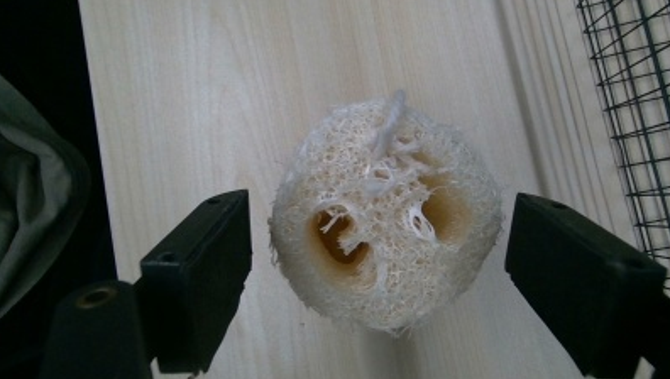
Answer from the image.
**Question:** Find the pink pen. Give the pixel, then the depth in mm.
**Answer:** This photo doesn't show any pink pen.

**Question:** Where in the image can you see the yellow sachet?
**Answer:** I can't spot any yellow sachet.

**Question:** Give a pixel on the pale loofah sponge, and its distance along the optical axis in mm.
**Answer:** column 383, row 217, 98 mm

